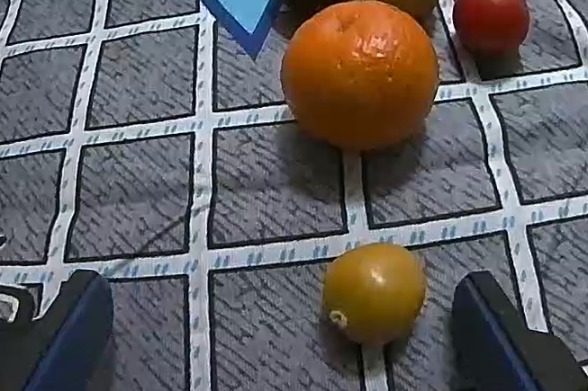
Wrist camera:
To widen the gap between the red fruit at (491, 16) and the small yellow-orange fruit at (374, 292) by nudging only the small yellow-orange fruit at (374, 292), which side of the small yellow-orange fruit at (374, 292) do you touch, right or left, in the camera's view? right
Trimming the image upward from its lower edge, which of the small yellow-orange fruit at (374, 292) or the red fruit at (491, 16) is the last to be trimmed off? the red fruit
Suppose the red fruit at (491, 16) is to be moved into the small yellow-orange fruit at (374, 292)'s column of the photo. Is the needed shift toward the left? yes
